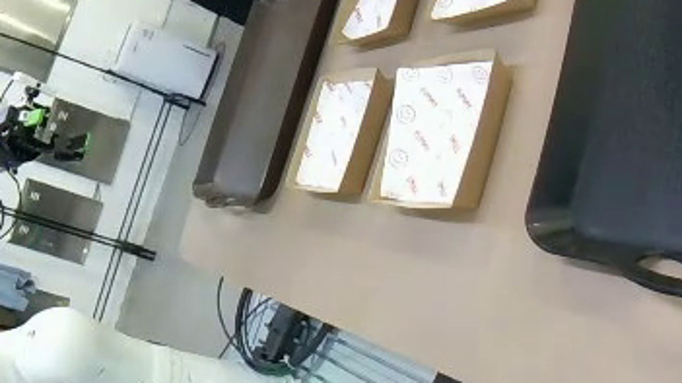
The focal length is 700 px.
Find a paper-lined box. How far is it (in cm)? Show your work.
Location: (348, 107)
Endpoints: (321, 194), (359, 71)
Size in pixels = sqrt((359 - 321)**2 + (194 - 71)**2) = 129 px
Actual size ~ 14.7 cm
Distance from the camera = focal length * actual size / size in pixels = 700 * 14.7 / 129 = 79.8 cm
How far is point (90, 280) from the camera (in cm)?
444.8
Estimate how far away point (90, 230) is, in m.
4.396
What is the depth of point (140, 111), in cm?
441.9
